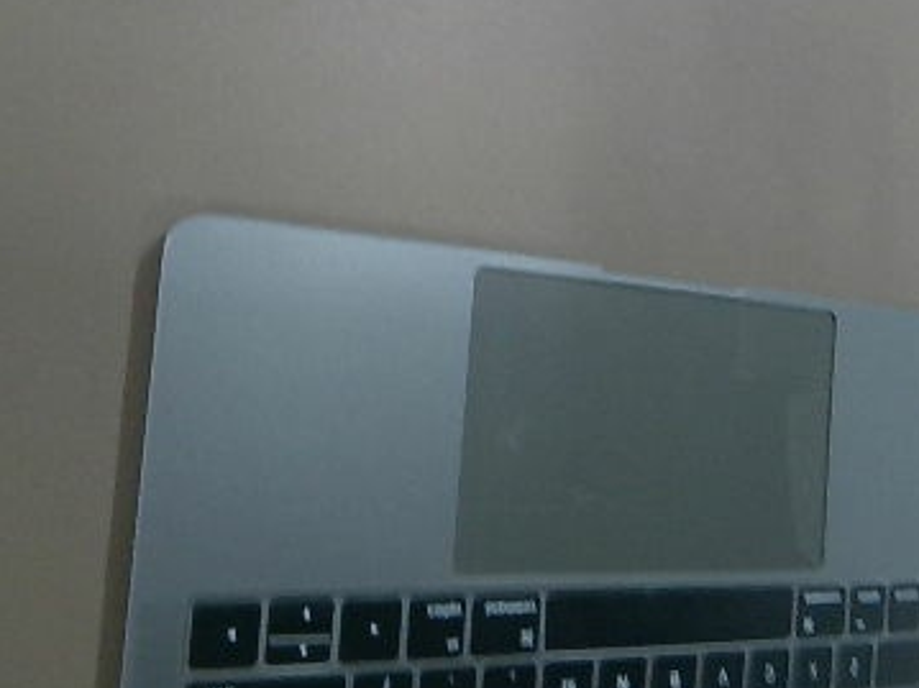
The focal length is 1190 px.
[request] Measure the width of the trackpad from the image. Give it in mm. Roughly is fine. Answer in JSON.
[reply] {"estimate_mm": 86}
